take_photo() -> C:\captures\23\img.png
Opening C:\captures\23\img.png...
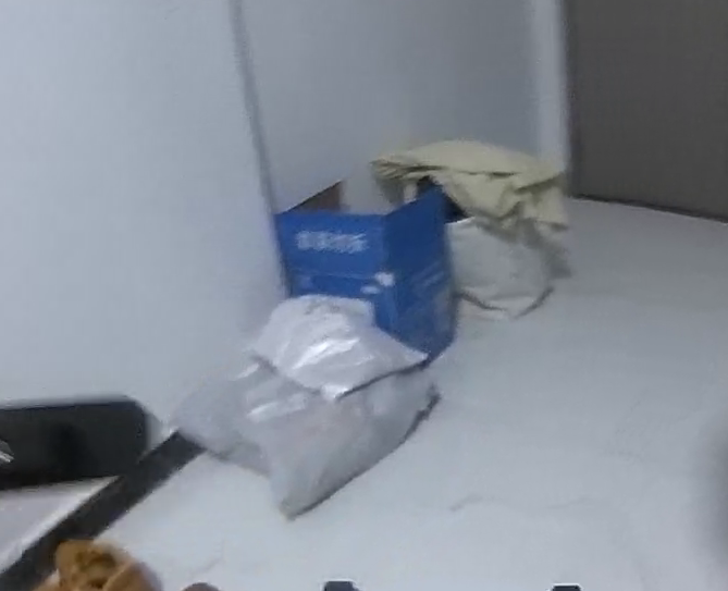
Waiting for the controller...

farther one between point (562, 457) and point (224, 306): point (224, 306)
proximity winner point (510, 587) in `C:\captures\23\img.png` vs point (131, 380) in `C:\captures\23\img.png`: point (510, 587) in `C:\captures\23\img.png`
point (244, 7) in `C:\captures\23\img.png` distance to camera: 121.1 cm
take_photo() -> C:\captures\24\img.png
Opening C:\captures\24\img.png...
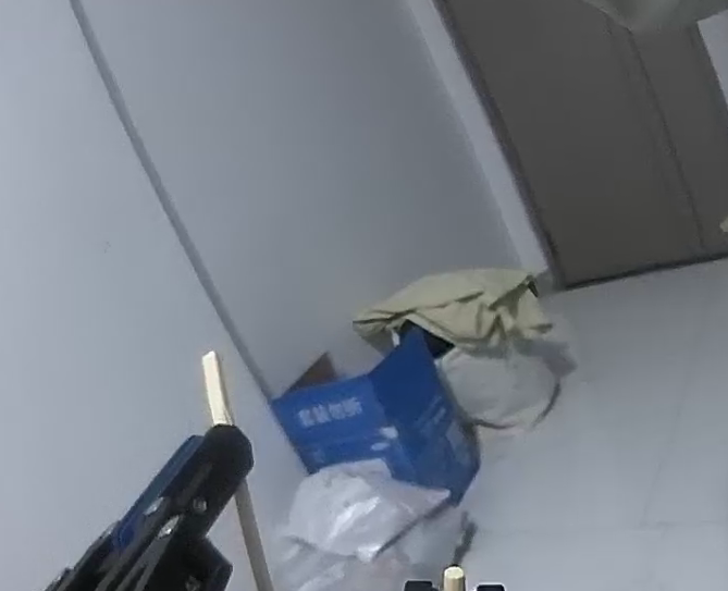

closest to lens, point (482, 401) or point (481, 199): point (482, 401)
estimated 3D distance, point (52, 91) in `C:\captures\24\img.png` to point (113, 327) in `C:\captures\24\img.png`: 48.4 cm
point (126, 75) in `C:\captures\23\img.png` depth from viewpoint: 104.1 cm
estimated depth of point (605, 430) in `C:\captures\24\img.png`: 135.5 cm
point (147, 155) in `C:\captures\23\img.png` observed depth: 110.3 cm
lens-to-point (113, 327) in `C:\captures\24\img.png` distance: 117.3 cm
